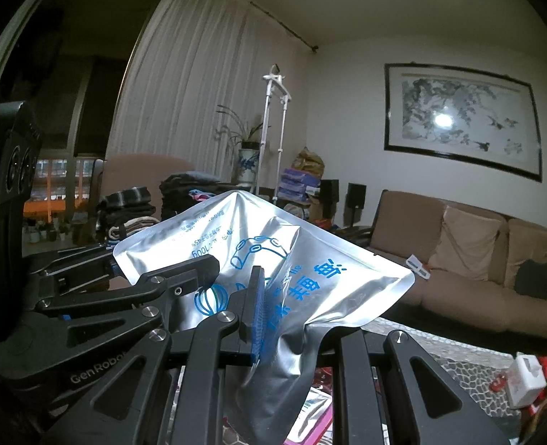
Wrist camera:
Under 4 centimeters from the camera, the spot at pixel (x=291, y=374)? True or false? false
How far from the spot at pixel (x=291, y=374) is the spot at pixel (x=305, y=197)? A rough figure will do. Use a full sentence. Measured in 3D, the distance from the spot at pixel (x=305, y=197) to the spot at pixel (x=291, y=374) is 202 centimeters.
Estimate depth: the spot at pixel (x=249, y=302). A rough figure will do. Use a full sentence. The distance from the camera to the spot at pixel (x=249, y=302) is 9 centimeters.
